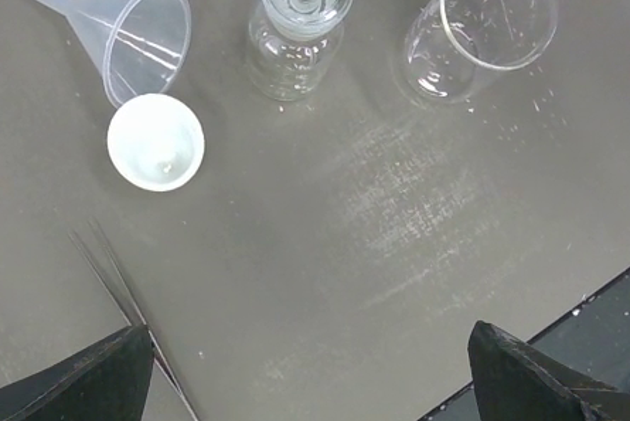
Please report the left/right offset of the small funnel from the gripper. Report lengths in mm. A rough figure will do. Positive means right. -88
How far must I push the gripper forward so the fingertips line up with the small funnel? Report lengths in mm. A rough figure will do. 187
